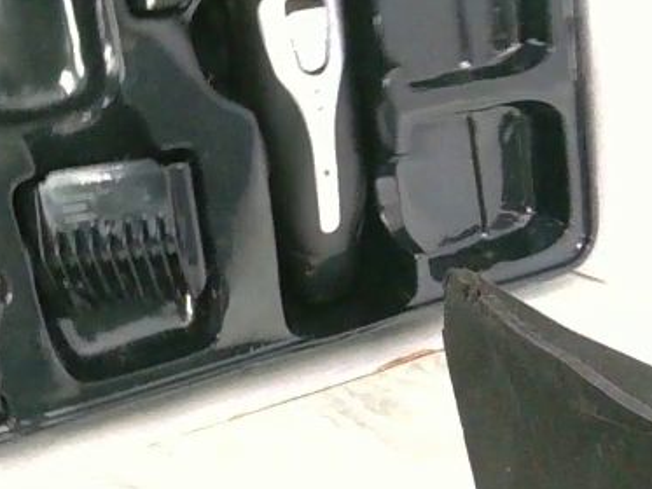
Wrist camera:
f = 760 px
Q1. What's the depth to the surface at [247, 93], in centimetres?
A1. about 22.0 centimetres

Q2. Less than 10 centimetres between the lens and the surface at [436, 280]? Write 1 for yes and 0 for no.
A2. 0

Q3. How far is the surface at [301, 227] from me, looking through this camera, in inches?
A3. about 9.4 inches

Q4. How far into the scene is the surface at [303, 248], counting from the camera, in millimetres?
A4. about 241 millimetres

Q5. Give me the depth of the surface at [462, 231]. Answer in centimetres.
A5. about 26.3 centimetres

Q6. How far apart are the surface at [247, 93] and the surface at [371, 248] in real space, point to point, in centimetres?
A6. about 6.7 centimetres

